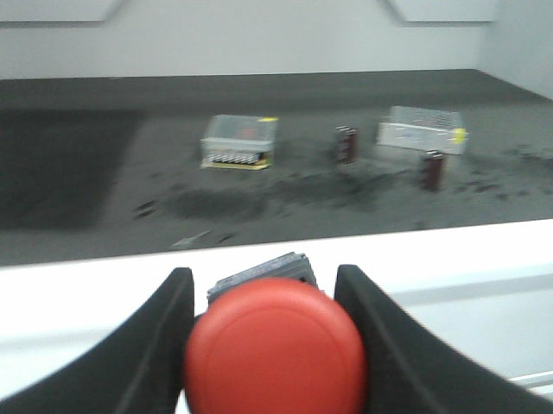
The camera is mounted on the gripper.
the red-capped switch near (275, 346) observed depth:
78 mm
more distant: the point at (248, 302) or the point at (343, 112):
The point at (343, 112)
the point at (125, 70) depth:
1022 mm
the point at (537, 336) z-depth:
408 mm
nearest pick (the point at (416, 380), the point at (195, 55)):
The point at (416, 380)
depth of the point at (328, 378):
68 mm
